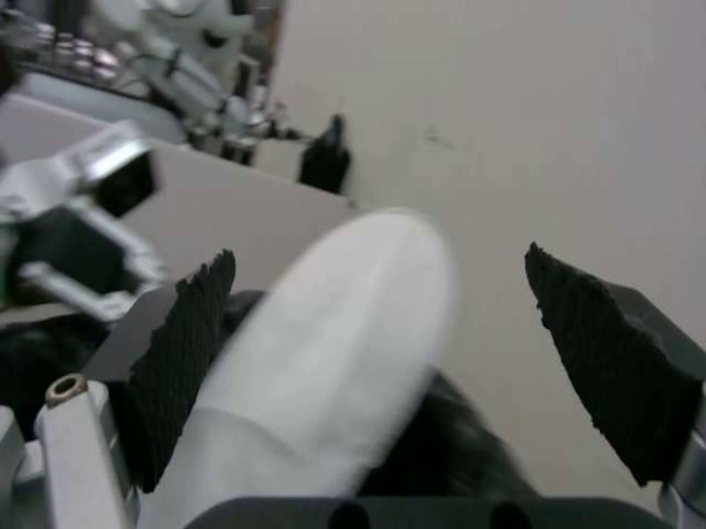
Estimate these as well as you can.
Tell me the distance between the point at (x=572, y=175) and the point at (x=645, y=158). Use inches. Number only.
5.9
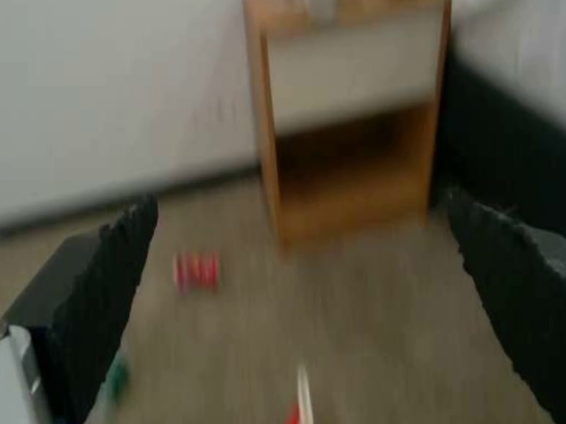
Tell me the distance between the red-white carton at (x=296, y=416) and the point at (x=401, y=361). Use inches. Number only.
9.4
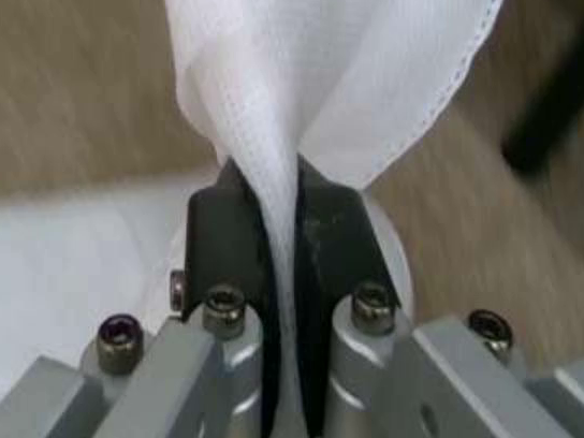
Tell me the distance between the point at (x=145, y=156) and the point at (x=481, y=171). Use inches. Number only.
8.3
